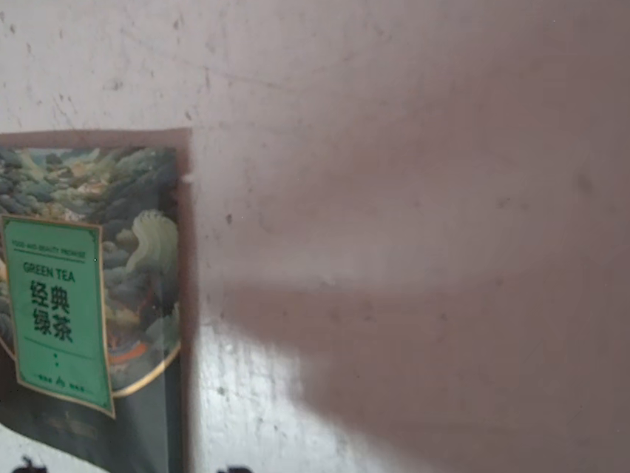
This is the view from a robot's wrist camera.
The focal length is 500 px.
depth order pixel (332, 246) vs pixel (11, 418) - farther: Pixel (11, 418).
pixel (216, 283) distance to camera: 11.7 cm.
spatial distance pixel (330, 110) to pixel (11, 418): 14.0 cm.
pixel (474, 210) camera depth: 10.1 cm.
